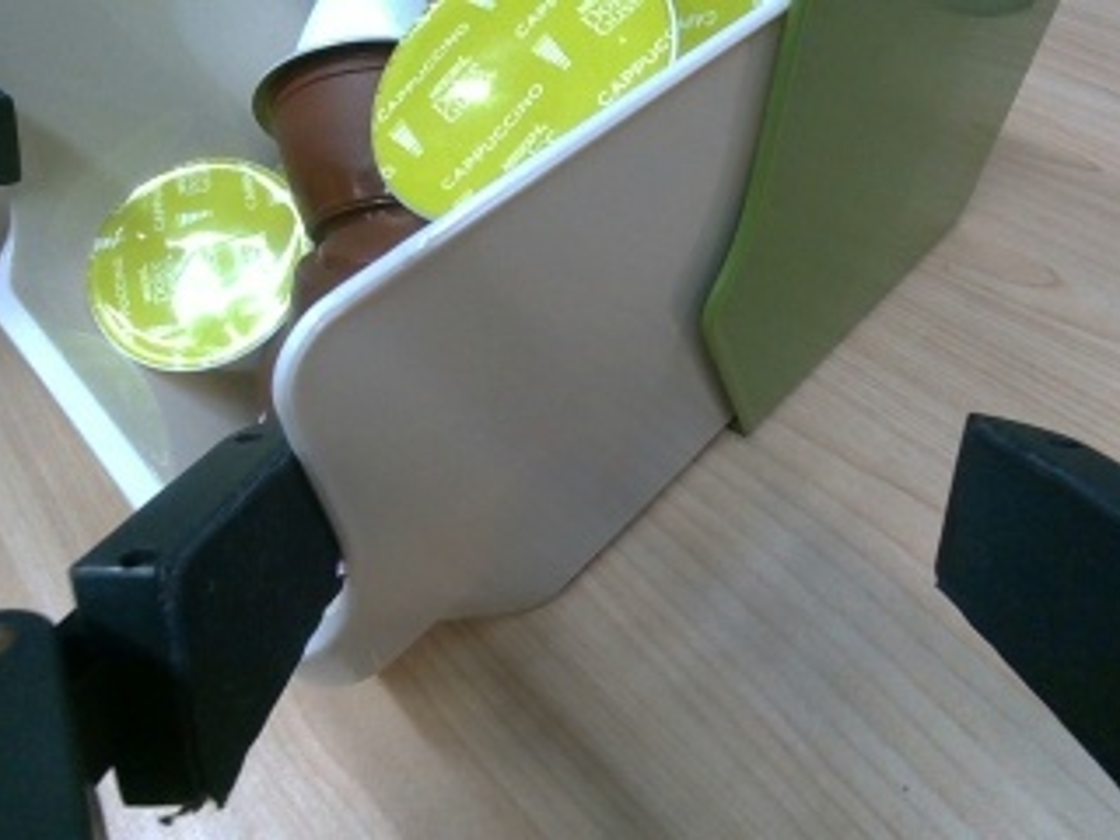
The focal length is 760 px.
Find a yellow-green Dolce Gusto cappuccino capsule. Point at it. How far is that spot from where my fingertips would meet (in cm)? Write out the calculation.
Where the fingertips would meet: pixel (622, 463), depth: about 11.2 cm
Yellow-green Dolce Gusto cappuccino capsule: pixel (201, 243), depth: about 17.1 cm
Forward = object depth - fingertip depth = 17.1 - 11.2 = 5.9 cm
Right of the fingertips: about -9.0 cm
Down from the fingertips: about -4.6 cm
Total distance = sqrt(forward^2 + right^2 + down^2) = sqrt(5.9^2 + (-9.0)^2 + (-4.6)^2) = 11.7 cm
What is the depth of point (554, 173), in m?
0.078
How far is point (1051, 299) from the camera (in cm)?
22.3
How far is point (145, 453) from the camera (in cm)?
15.8
